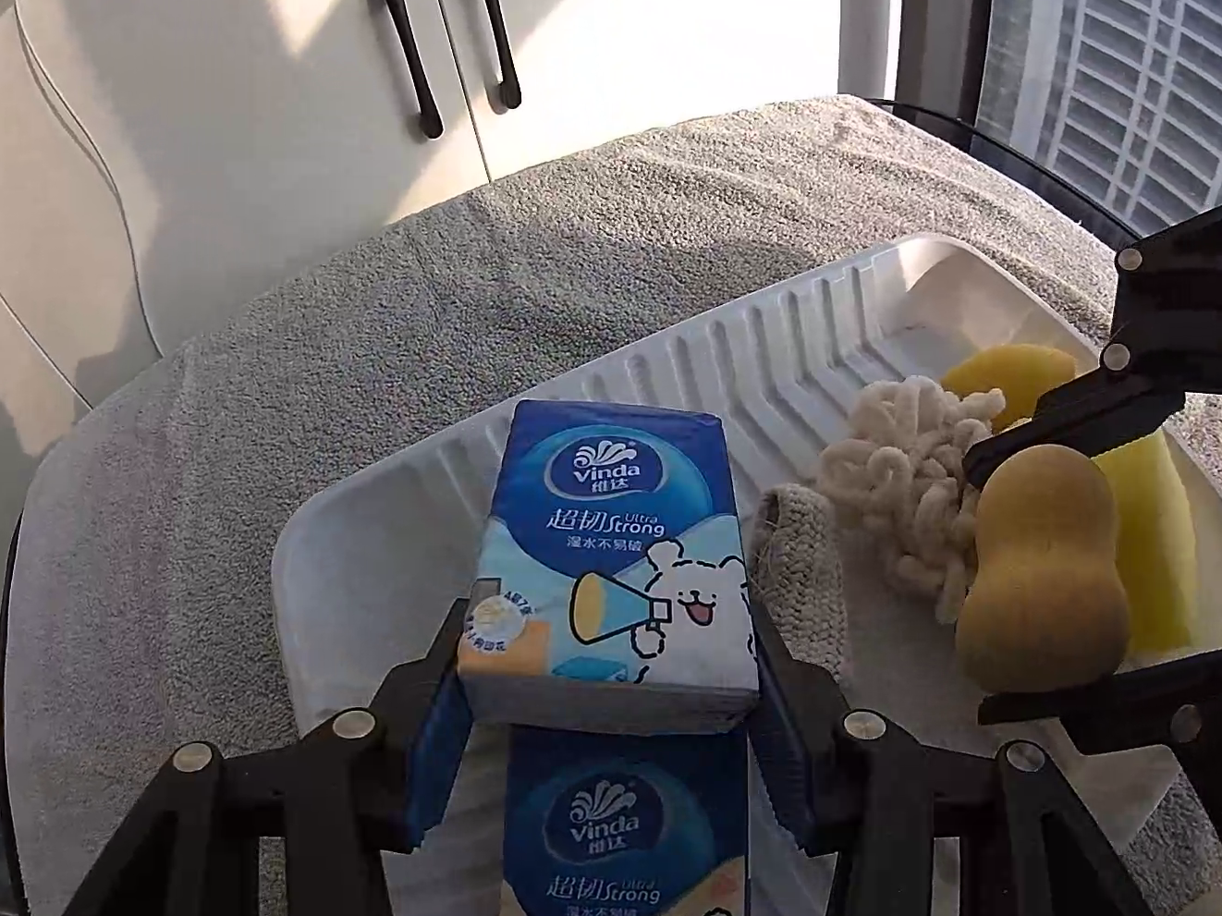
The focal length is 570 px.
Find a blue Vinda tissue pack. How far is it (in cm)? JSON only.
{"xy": [607, 615], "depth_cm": 9.6}
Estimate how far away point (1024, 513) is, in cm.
9.1
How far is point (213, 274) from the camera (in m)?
0.326
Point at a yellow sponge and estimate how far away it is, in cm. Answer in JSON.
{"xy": [1023, 369], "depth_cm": 14.0}
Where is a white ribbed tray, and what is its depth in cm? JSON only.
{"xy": [371, 561], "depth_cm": 15.6}
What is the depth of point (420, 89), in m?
0.303
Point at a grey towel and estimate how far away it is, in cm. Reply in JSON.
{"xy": [140, 603], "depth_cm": 17.5}
